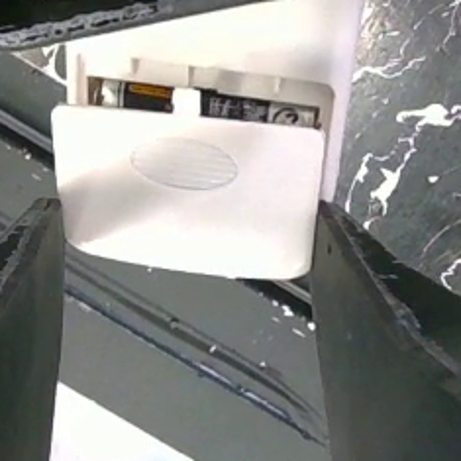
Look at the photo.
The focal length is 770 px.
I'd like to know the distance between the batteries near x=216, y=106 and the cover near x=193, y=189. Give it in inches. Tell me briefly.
Between the batteries near x=216, y=106 and the cover near x=193, y=189, the distance is 0.6 in.
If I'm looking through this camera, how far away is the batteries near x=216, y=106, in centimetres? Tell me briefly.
Seen from the camera, the batteries near x=216, y=106 lies at a depth of 13.5 cm.
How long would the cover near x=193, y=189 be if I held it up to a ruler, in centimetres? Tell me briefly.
Based on the photo, the length of the cover near x=193, y=189 is estimated at 4.7 cm.
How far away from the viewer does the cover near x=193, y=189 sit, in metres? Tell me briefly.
Seen from the camera, the cover near x=193, y=189 lies at a depth of 0.137 m.
